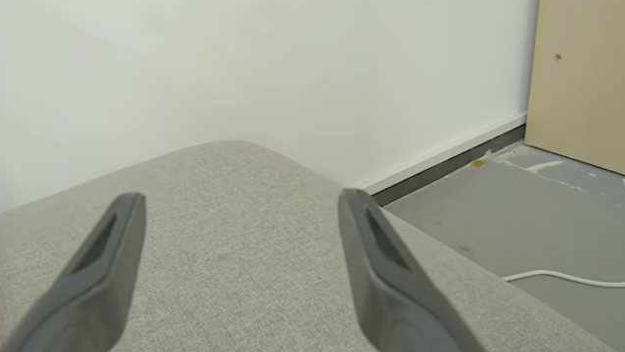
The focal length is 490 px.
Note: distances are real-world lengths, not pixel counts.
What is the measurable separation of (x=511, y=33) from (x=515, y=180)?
12.01 inches

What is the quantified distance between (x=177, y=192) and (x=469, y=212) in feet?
2.090

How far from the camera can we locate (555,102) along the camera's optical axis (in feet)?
3.519

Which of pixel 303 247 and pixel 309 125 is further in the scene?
pixel 309 125

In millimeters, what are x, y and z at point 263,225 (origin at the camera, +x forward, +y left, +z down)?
(375, 38, 39)

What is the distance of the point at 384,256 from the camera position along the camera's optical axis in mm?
92

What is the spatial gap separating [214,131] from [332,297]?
49.5 centimetres

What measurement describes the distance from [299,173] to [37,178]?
38.8cm

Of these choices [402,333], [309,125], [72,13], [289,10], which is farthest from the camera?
[309,125]

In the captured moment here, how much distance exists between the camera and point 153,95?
0.675m

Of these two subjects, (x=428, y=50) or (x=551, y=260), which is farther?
(x=428, y=50)

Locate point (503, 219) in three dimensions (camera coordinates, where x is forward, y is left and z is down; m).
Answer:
(0.883, -0.333, 0.076)

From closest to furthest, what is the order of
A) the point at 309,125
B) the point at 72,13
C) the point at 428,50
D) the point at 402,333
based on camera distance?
the point at 402,333, the point at 72,13, the point at 309,125, the point at 428,50

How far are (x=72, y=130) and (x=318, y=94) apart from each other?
0.397 m

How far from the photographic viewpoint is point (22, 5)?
21.80 inches

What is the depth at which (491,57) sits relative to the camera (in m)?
1.035

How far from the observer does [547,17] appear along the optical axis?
1.030 metres

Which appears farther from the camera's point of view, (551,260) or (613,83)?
(613,83)

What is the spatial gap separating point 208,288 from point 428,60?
752 mm

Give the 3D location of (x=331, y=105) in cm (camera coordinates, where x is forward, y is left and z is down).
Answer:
(84.9, -3.2, -12.3)

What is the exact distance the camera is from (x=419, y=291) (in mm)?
84

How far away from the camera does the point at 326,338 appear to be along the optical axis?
0.270 metres

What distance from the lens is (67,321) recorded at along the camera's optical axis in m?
0.071
